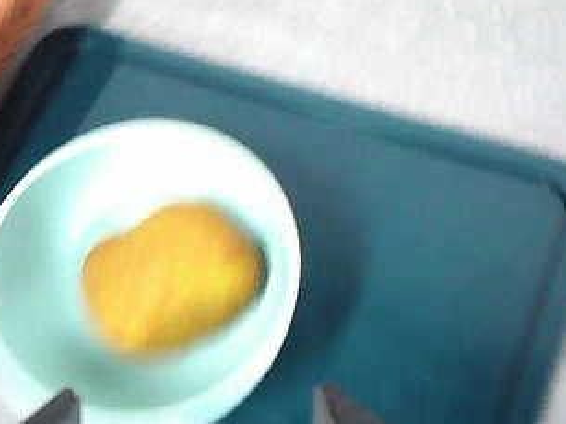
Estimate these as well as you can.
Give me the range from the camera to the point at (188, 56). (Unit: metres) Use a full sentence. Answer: From where the picture was taken, the point at (188, 56) is about 0.392 m away.
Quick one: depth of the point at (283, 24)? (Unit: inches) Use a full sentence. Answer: The point at (283, 24) appears at a camera distance of 15.8 in.
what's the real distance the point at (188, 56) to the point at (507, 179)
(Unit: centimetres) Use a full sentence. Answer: A straight line from the point at (188, 56) to the point at (507, 179) would be 15.4 cm long.
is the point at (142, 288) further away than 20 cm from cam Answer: Yes.
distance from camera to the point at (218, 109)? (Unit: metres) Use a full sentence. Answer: The point at (218, 109) appears at a camera distance of 0.383 m.
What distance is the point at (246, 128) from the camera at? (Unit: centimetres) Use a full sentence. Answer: Measured from the camera, the point at (246, 128) is 37.8 cm away.
